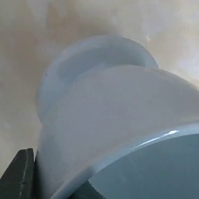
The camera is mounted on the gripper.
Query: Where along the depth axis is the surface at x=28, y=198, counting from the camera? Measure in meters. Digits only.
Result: 0.097
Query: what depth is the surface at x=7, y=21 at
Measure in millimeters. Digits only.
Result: 208
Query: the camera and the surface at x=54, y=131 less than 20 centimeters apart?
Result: Yes
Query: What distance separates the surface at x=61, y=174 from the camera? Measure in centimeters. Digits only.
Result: 10.1
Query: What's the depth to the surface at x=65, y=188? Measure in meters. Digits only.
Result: 0.097
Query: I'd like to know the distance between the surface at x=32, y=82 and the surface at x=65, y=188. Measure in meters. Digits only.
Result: 0.132
